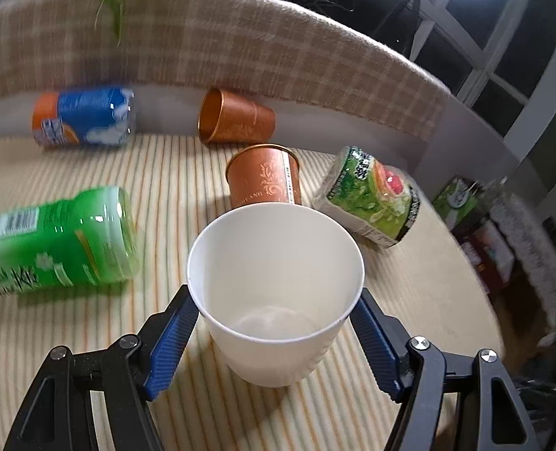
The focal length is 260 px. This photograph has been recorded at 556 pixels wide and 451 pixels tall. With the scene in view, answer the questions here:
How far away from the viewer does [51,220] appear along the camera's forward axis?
0.11m

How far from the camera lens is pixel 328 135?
0.41m

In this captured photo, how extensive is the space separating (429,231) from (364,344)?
0.35 metres

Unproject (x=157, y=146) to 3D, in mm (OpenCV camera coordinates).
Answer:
(-142, -95, 275)

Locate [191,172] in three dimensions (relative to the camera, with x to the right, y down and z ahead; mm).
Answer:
(-93, -57, 267)

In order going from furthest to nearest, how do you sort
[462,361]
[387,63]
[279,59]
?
1. [387,63]
2. [279,59]
3. [462,361]

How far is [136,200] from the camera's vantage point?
21.8 cm

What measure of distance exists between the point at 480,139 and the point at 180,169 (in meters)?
0.78

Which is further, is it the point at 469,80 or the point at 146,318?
the point at 469,80

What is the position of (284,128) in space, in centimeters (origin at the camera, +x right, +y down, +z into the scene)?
(1.1, -14.7, 37.5)

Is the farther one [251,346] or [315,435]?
[315,435]

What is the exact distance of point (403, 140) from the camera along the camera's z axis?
1.556ft

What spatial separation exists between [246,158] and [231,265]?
112 millimetres

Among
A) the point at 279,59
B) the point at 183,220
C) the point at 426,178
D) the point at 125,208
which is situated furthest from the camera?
the point at 426,178

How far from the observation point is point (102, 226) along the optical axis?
0.12m

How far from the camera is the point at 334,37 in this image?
0.27m

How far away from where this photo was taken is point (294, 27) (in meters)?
0.25

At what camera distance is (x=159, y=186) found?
238 millimetres

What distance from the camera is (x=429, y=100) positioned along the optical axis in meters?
0.39

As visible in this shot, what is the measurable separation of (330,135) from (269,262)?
331 mm

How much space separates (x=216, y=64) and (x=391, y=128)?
338mm

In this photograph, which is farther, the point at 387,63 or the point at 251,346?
the point at 387,63

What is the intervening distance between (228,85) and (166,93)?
7.9 centimetres
